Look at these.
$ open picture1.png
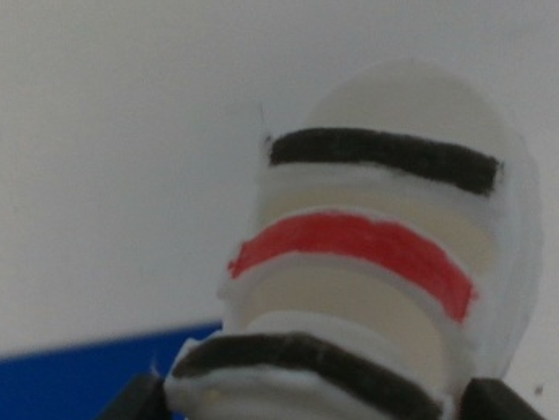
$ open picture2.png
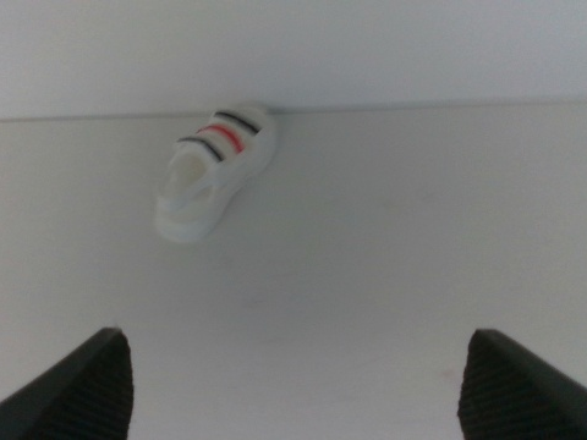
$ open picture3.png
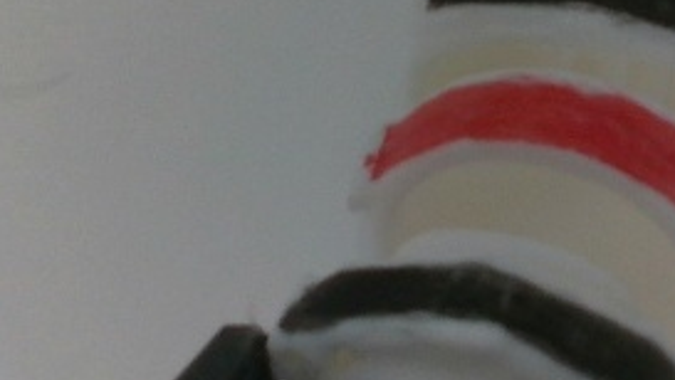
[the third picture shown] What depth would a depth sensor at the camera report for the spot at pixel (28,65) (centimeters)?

around 20.7 cm

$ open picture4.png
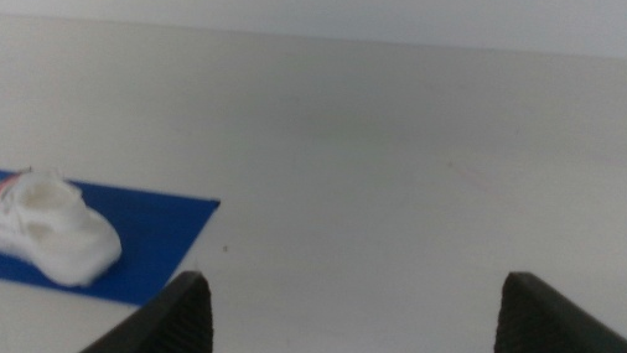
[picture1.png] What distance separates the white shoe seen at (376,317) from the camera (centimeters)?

around 10.1 cm

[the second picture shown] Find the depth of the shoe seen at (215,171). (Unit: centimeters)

around 39.1 cm

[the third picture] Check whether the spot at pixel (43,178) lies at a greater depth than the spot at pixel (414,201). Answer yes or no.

yes

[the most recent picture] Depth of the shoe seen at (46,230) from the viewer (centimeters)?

around 33.2 cm

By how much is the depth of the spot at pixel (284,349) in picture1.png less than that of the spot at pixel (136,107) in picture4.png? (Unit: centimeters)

42.9 cm

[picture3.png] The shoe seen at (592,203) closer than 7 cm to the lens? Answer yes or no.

no

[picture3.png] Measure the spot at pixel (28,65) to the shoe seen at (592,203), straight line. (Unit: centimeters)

around 13.3 cm

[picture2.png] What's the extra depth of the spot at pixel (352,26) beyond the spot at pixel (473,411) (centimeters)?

around 27.5 cm

